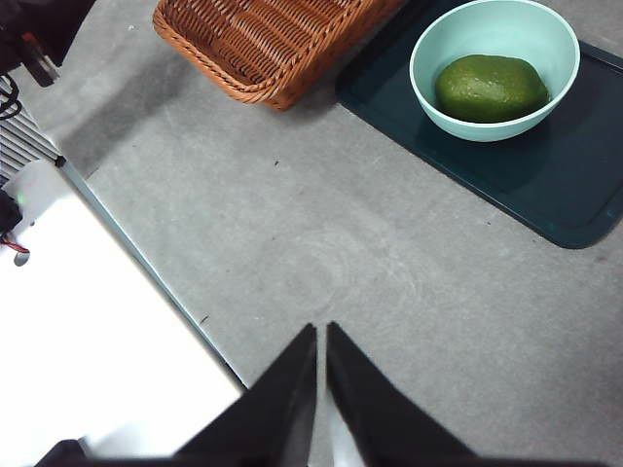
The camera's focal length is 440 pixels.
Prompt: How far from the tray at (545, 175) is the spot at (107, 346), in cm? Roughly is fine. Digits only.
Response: 39

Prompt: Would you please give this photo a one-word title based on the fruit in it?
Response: Avocado

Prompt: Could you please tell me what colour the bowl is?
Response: The bowl is a pale mint green.

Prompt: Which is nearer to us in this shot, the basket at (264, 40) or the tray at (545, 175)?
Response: tray

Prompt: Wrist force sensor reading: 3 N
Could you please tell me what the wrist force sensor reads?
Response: 3 N

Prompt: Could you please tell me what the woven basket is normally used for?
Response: Holding or carrying items

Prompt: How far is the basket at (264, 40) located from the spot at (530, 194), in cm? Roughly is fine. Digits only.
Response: 31

